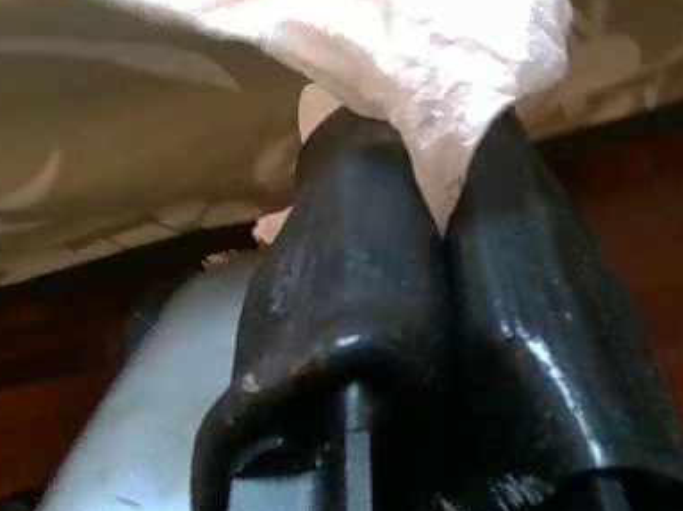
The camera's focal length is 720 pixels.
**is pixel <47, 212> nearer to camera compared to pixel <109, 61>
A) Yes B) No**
B

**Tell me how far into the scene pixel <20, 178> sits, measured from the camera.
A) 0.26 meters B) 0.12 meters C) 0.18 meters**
A

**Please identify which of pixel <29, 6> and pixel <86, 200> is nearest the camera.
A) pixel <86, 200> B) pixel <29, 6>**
B

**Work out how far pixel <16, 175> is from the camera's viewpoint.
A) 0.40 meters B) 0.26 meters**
B

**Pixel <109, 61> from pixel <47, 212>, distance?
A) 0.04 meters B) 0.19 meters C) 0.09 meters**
C

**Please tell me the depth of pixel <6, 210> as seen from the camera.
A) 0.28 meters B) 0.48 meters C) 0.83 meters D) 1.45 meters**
A

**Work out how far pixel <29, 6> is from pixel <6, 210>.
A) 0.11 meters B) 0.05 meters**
A

